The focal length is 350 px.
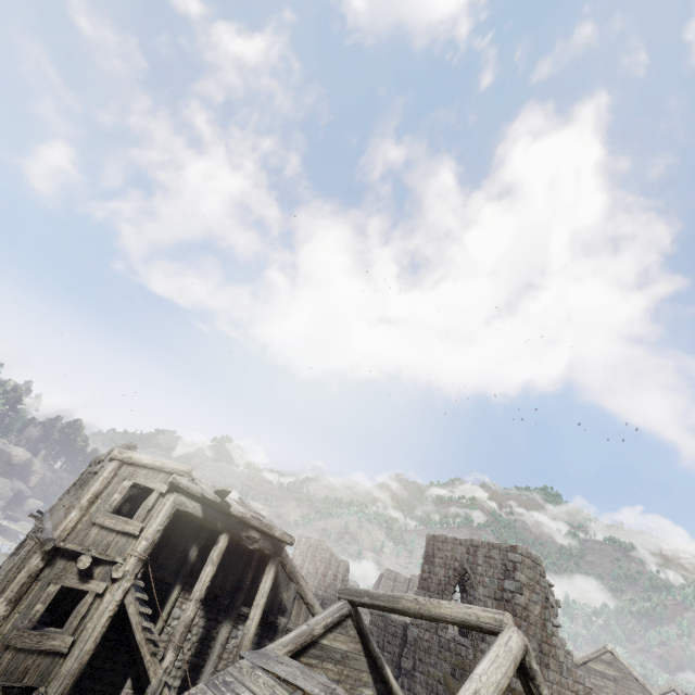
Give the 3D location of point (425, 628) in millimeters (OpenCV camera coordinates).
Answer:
(3963, 14326, 17734)

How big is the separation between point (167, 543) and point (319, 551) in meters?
40.5

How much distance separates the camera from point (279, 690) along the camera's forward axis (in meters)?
6.43

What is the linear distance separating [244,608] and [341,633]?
6.00 metres

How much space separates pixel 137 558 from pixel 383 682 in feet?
26.1

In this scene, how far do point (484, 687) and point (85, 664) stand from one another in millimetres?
10050

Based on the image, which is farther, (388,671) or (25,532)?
(25,532)

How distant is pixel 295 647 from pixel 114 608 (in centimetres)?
548

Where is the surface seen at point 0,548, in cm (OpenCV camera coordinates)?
(-4284, 2487, 4291)

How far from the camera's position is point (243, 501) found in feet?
48.2

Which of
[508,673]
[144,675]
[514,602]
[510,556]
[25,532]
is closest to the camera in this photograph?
[508,673]

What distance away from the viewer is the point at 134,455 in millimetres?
11133

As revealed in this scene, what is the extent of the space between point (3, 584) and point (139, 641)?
4333mm

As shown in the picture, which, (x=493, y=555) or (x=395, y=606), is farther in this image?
(x=493, y=555)

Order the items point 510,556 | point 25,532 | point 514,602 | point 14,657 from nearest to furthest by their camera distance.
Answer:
point 14,657, point 514,602, point 510,556, point 25,532

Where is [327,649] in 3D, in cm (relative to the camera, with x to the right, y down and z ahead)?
(-52, 779, 895)

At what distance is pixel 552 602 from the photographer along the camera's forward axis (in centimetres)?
1897

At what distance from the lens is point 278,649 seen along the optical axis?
794 cm

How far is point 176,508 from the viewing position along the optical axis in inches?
446

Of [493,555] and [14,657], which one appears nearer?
[14,657]

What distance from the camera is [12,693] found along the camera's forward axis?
33.9 feet

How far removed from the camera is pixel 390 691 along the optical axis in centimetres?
985

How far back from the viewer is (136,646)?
36.8ft
